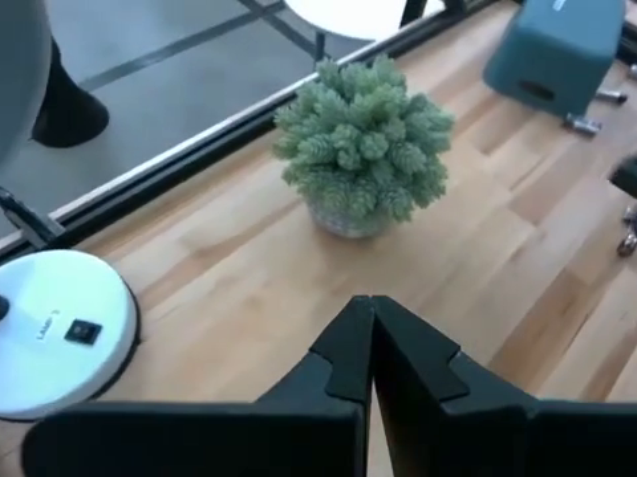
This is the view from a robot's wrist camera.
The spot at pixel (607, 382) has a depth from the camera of 351 mm.
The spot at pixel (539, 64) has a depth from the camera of 509 mm.
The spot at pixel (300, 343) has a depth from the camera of 354 mm.
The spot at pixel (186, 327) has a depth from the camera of 355 mm.
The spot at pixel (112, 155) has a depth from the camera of 1614 mm.
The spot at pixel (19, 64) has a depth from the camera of 153 mm.
